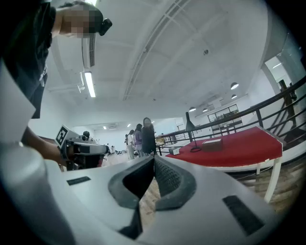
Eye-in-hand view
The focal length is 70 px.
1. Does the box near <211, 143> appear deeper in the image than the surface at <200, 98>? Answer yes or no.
No.
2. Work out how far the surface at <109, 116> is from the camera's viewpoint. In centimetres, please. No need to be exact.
Maybe 394 cm.
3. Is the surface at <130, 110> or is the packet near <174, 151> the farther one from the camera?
The surface at <130, 110>, I'd say.
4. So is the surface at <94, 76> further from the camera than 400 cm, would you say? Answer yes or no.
No.
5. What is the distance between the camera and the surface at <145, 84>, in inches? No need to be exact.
142 in, roughly.
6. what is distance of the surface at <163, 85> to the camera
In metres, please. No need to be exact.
I'd estimate 3.95 m.
